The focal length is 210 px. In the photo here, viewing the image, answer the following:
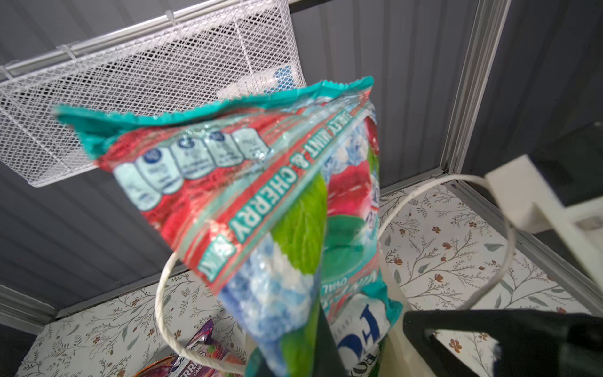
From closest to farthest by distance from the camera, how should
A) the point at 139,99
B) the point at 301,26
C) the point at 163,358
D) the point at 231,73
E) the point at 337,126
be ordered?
the point at 337,126, the point at 231,73, the point at 139,99, the point at 301,26, the point at 163,358

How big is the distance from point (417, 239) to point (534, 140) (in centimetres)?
27.5

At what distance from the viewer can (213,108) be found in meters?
0.078

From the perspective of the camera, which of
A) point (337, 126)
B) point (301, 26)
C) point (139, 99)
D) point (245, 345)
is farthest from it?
point (301, 26)

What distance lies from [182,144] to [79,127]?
2.9 cm

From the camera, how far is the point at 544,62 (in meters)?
0.360

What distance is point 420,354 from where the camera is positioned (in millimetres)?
146

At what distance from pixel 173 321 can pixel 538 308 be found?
69.6cm

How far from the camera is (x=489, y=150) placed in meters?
0.509

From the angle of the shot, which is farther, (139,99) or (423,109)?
(423,109)

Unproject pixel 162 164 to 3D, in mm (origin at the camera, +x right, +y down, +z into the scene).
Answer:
(-39, -6, 60)

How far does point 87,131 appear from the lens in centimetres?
6.3

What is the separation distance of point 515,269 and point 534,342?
1.419ft

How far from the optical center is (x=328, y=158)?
0.266ft

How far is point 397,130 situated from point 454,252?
0.923ft

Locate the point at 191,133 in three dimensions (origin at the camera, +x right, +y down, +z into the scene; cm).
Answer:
(-3.5, -1.6, 6.8)

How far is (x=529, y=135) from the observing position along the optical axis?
41.7 centimetres

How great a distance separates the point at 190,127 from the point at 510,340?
161mm

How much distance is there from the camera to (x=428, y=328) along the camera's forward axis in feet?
0.475

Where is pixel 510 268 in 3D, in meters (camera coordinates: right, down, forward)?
(0.390, 0.138, 0.403)

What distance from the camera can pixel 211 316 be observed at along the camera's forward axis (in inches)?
18.58

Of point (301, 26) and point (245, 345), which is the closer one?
point (245, 345)
